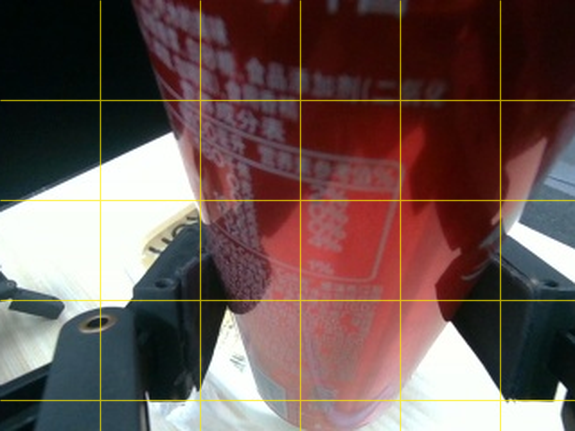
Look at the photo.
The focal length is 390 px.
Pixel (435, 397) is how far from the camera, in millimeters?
Roughly 301 millimetres.

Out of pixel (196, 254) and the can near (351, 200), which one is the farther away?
Pixel (196, 254).

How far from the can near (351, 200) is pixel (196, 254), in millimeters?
Roughly 44 millimetres.

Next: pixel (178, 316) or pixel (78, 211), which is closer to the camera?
Pixel (178, 316).

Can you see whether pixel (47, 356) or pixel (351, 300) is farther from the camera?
Pixel (47, 356).

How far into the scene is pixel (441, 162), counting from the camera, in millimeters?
Roughly 44 millimetres.

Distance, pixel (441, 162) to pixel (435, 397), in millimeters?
Roughly 313 millimetres.

